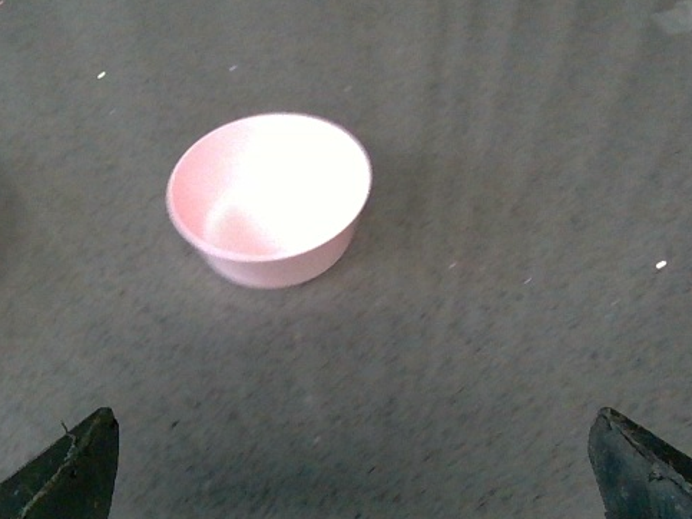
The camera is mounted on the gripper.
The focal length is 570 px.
Left or right of the gripper: the bowl at (267,195)?
Answer:
left
In this picture, how far from the camera is the bowl at (267,195)? Measure in centimetres.
Answer:
38.8
